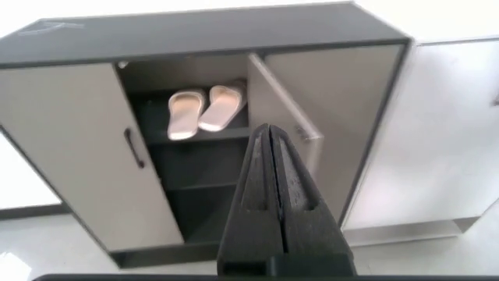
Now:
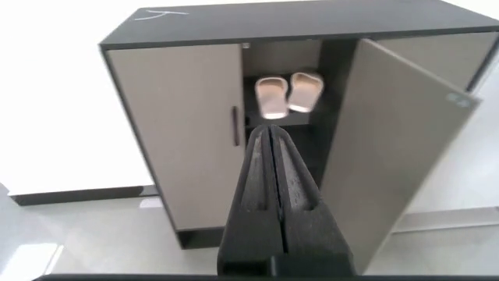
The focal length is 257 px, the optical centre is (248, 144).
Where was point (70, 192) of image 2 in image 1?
[18, 207]
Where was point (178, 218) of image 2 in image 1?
[105, 239]
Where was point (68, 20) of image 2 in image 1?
out of view
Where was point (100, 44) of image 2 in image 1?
out of view
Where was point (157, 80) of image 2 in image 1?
[26, 103]
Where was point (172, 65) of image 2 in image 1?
[37, 87]
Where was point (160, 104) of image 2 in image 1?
[40, 127]
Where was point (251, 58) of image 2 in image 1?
[177, 71]
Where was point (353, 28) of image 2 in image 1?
[238, 42]
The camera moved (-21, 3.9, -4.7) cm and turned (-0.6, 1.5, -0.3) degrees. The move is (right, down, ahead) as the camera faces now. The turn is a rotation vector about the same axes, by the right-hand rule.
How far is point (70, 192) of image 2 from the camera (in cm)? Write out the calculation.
Same point in image 1: (18, 207)
Lens distortion: small
Corrected for the turn = (18, 207) rotated by (0.6, -1.5, 0.3) degrees = (6, 204)
Disparity in x = 6 - 70 = -64 px
Pixels from centre = 6 - 248 = -242 px
Depth = (focal length × move right - pixels from centre × move ahead) / disparity = (257 × (-21) - (-242) × (-4.7)) / (-64) = (-5397 - 1137.4) / (-64) = -6534.4 / (-64) = 102.1 cm
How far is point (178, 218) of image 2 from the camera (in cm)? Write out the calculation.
Same point in image 1: (105, 239)
Lens distortion: small
Corrected for the turn = (105, 239) rotated by (0.6, -1.5, 0.3) degrees = (96, 237)
Disparity in x = 96 - 178 = -82 px
Pixels from centre = 96 - 248 = -152 px
Depth = (focal length × move right - pixels from centre × move ahead) / disparity = (257 × (-21) - (-152) × (-4.7)) / (-82) = (-5397 - 714.4) / (-82) = -6111.4 / (-82) = 74.5 cm
